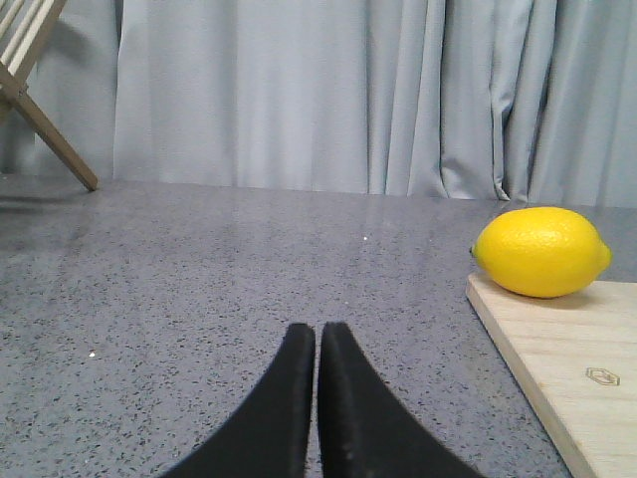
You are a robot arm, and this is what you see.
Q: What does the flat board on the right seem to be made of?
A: It seems to be made of light-coloured wood.
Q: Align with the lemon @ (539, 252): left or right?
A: Right.
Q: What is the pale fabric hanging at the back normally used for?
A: It looks like a curtain, which is normally used to block light or give privacy.
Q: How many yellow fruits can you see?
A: Just one.
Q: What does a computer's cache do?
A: It keeps frequently used data close at hand so it can be accessed faster.
